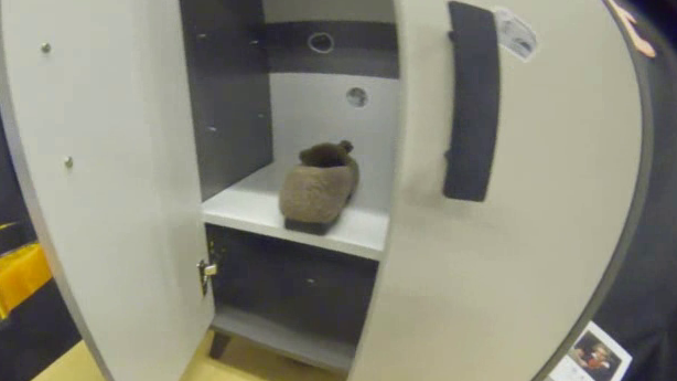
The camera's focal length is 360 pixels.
The brown fuzzy shoe at <319, 187> — depth? 386 mm
Distance of point <394, 48> from camera < 300 mm? Write 1 for yes and 0 for no. 0
Of point <189, 338> and point <135, 310>, is the latter farther from the camera? Write 1 for yes and 0 for no. 0
Is point <206, 20> further away from the camera than point <394, 62>? Write 1 for yes and 0 for no. 0
Tell me the distance from the viewpoint to point <383, 40>. 570 mm
Compute the norm of the vector from point <394, 62> to the brown fuzzy shoe at <319, 187>. 346 mm
What's the camera's distance to point <396, 115>? 613 mm
